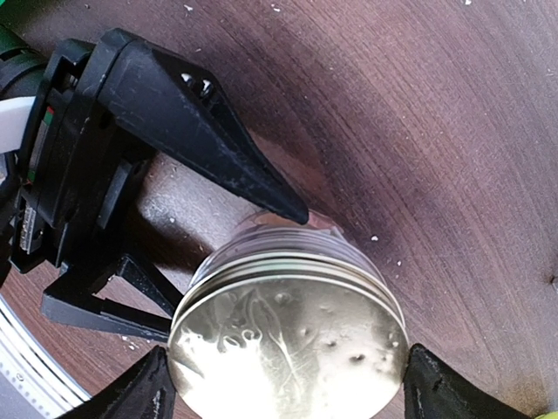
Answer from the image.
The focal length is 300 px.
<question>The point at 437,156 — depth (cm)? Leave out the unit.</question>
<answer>14.1</answer>
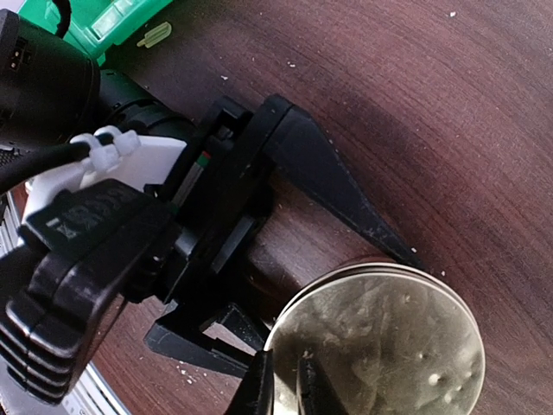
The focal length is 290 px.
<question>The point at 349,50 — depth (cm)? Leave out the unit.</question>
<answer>15.9</answer>
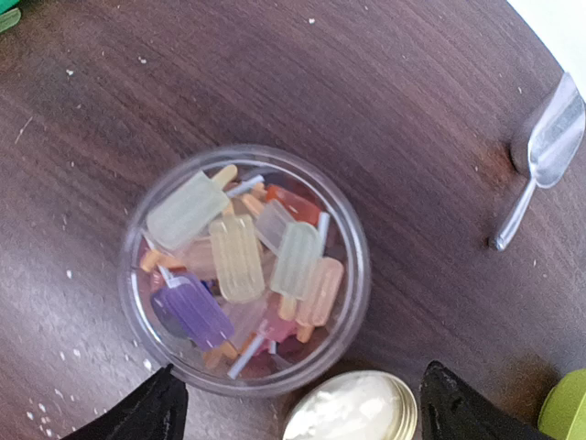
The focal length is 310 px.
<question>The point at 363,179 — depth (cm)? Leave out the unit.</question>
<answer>17.7</answer>
